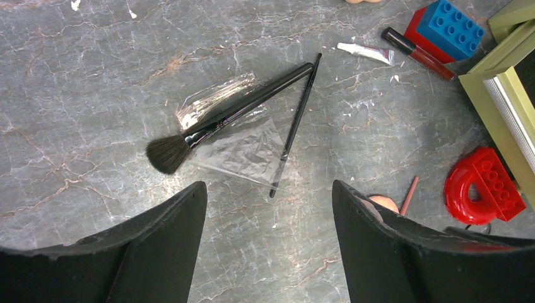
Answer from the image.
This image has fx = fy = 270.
After mirroring the image horizontally, which of the two has the larger x coordinate, the thin black brush at 299,112 or the blue brick at 446,28? Answer in JSON.
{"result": "the thin black brush"}

Which of the dark lip gloss at 394,38 or the thin black brush at 299,112 would come nearer the other if slid leftward in the camera's view? Answer in JSON.
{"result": "the dark lip gloss"}

Suppose a pointer is wrongly resting on the large black-handled brush at 170,149 instead of the blue brick at 446,28. To fix it, should it slide right or left in the picture? Answer in JSON.
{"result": "right"}

If something were placed exactly halfway between the dark lip gloss at 394,38 and the large black-handled brush at 170,149, would it appear to the right of the dark lip gloss at 394,38? Answer in JSON.
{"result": "no"}

